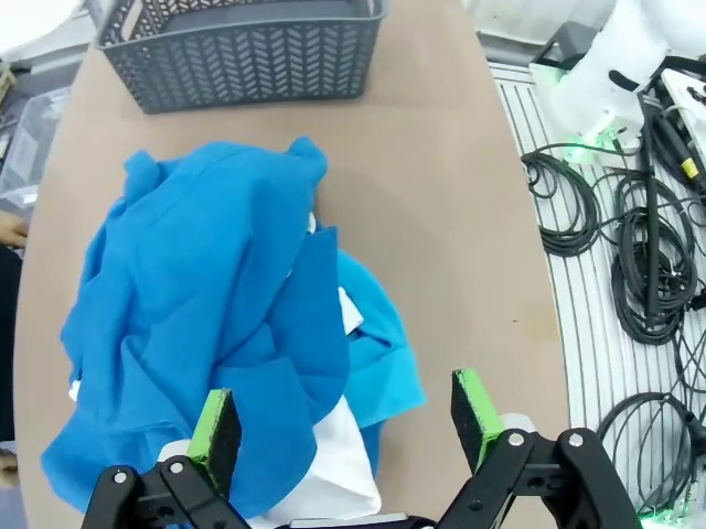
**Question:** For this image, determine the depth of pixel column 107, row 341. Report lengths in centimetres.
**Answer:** 18.5 centimetres

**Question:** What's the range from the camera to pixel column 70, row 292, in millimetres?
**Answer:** 350 millimetres

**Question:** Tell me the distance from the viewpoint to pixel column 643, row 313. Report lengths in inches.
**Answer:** 20.7 inches

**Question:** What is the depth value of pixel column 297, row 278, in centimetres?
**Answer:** 23.4 centimetres

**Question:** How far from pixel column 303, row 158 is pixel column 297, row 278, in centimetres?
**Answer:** 9.2 centimetres

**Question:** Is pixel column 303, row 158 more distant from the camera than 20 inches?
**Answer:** No

